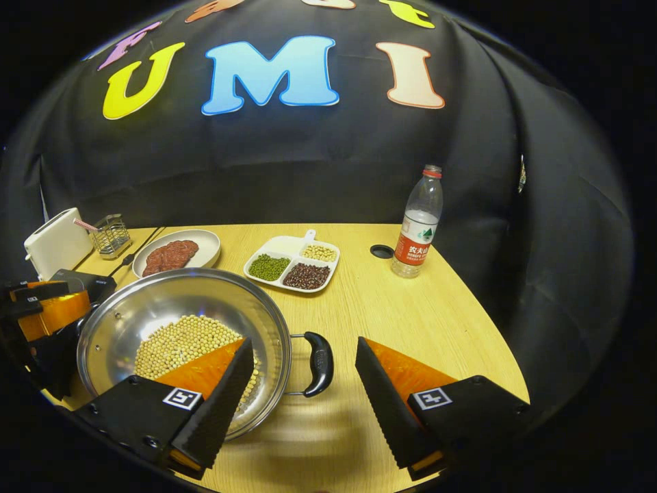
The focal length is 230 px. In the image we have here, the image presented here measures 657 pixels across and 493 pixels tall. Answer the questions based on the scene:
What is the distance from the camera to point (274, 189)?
22.10 inches

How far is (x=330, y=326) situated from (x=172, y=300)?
23.4 cm

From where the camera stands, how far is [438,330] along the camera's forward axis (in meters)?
0.28

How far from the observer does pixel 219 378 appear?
0.08 meters

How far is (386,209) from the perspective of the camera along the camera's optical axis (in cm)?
61.4

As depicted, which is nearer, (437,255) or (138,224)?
(437,255)

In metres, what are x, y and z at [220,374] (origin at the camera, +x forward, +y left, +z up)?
(0.085, 0.054, -0.076)

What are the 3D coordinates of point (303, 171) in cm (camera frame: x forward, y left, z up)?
(54.4, 6.2, 22.3)

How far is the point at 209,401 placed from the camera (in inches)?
2.34

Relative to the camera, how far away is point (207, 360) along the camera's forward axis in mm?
98

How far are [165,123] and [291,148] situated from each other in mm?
393

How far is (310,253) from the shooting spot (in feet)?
1.45

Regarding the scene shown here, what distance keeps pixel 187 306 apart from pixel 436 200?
1.399 feet

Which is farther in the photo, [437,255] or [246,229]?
[246,229]

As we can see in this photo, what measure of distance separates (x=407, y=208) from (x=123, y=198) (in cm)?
85.1

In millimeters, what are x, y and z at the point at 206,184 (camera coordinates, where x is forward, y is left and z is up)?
(528, 339, 202)

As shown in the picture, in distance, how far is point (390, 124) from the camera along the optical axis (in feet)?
1.59

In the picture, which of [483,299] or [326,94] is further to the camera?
[483,299]

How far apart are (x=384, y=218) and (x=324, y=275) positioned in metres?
0.34

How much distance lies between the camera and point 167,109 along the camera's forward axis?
375mm

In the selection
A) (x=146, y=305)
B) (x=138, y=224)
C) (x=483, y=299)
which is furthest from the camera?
(x=483, y=299)

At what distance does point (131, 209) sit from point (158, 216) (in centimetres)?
13.2

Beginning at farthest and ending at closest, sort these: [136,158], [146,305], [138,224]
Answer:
[138,224] > [136,158] > [146,305]
